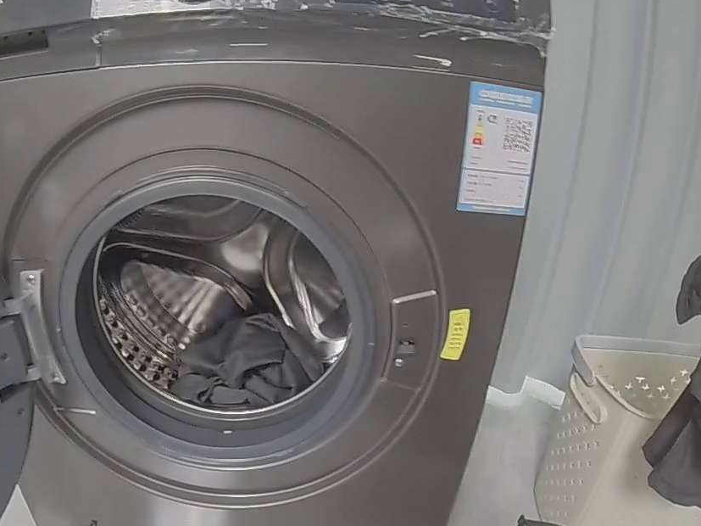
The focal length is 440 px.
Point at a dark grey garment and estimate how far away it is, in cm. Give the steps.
Position in the image: (257, 360)
Edge pixels: (183, 398), (304, 337)
Apparent span = √((304 − 183)² + (398 − 337)²) = 136 px
Physical span ≈ 18.8 cm
Depth = focal length × physical span / apparent span = 440 × 18.8 / 136 = 60.8 cm
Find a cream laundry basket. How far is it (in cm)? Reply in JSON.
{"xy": [596, 492], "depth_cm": 57.7}
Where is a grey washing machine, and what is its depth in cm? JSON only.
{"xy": [194, 293], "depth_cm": 73.5}
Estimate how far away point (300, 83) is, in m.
0.330
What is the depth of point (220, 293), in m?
0.728
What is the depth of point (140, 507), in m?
0.527
